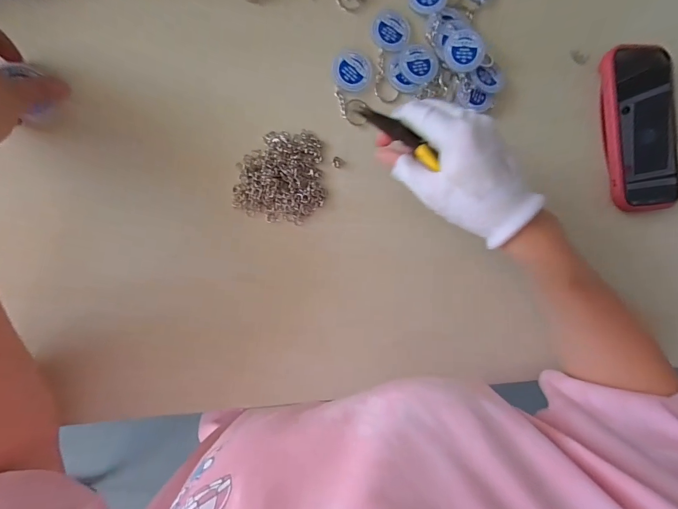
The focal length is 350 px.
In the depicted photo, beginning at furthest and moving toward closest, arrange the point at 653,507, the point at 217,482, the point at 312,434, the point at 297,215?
the point at 297,215
the point at 312,434
the point at 217,482
the point at 653,507

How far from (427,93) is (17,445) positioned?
432mm

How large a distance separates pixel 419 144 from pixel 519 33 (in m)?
0.54

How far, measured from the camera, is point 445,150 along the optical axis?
0.26m

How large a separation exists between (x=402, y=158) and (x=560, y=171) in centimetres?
53.8

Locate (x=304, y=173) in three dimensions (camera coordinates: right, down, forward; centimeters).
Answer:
(-3.1, -7.3, 31.4)

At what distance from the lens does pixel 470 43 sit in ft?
1.08

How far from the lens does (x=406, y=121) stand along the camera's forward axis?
0.873 ft

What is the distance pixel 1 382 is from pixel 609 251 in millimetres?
828

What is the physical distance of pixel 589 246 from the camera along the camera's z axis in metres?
0.66

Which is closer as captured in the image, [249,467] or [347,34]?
[249,467]

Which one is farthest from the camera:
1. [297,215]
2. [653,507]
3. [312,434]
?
[297,215]

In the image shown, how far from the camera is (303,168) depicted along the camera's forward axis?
314 millimetres

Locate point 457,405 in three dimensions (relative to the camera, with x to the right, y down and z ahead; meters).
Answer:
(0.078, 0.100, 0.232)

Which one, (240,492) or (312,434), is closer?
(240,492)

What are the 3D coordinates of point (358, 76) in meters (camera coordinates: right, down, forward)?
(0.018, -0.164, 0.326)

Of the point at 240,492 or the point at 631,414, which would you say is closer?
the point at 240,492

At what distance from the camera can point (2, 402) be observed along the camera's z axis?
23.8 cm

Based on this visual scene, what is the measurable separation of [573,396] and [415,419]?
0.498 feet

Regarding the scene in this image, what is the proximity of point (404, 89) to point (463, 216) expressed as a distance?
14.8cm

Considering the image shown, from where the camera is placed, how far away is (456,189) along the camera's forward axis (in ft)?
0.84

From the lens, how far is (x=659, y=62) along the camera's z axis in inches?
14.88

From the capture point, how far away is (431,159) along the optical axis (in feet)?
0.89
